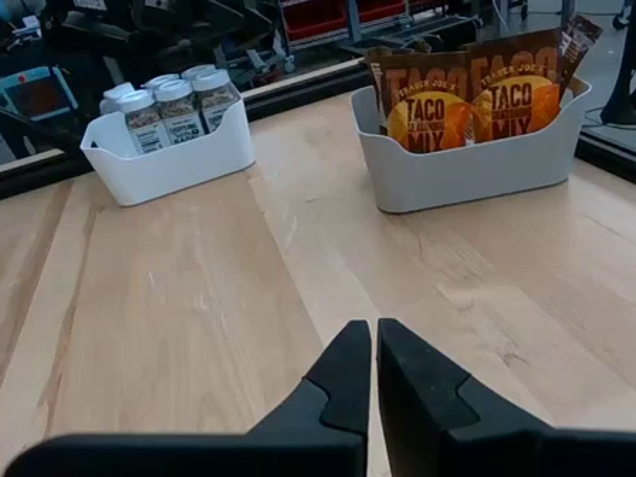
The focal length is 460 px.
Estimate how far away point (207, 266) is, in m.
0.420
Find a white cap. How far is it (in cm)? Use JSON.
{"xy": [135, 100], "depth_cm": 52.9}
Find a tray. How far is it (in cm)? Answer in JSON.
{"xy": [517, 163], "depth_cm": 39.3}
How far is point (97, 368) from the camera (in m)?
0.339
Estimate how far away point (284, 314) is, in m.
0.345
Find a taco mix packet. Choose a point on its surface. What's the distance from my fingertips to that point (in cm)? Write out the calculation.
Where the fingertips would meet: pixel (371, 336), depth ≈ 10.9 cm
Taco mix packet: pixel (476, 94), depth ≈ 38.9 cm
Forward = object depth - fingertip depth = 38.9 - 10.9 = 28.0 cm
Right of the fingertips ≈ 11.7 cm
Down from the fingertips ≈ -15.8 cm
Straight-line distance = √(forward² + right² + down²) = √(28.0² + 11.7² + (-15.8)²) = 34.2 cm
